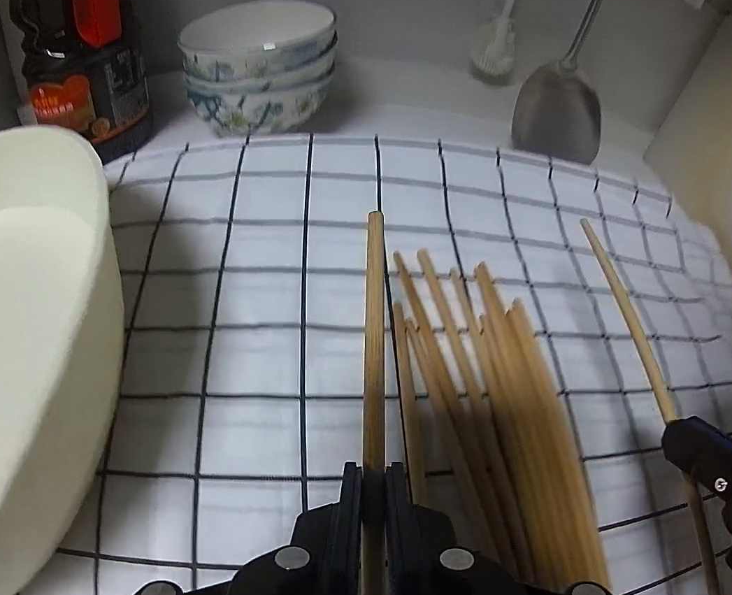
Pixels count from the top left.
Question: Could you check which is nearer to the camera, the metal spatula near (558, 110) or the checked cloth near (247, 292)? Format: JSON
Answer: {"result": "checked cloth"}

Question: Based on this photo, what's the distance between the checked cloth near (247, 292) and the single chopstick near (375, 320)? Measure in inches. Format: JSON
Answer: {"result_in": 3.9}

Question: Check whether the distance from the camera to the white brush near (496, 51) is below 26 inches. Format: JSON
Answer: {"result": true}

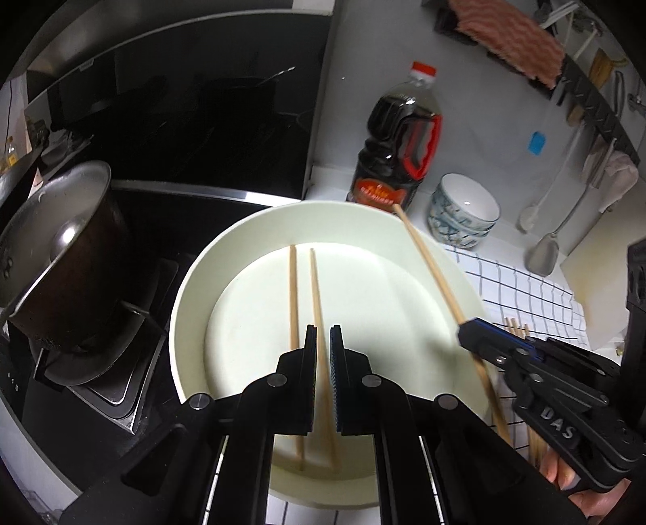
Question: Could you check which is nearer to the camera, the large cream plate near (404, 238) or the spot at pixel (504, 260)? Format: JSON
Answer: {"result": "large cream plate near (404, 238)"}

Question: Based on this photo, what's the distance between the large cream plate near (404, 238) and the dark sauce bottle near (396, 162)? Measure in inches. Format: JSON
Answer: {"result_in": 4.2}

Question: Check whether the distance from the camera to the spot at pixel (219, 368) is below 3 inches. Format: JSON
Answer: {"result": false}

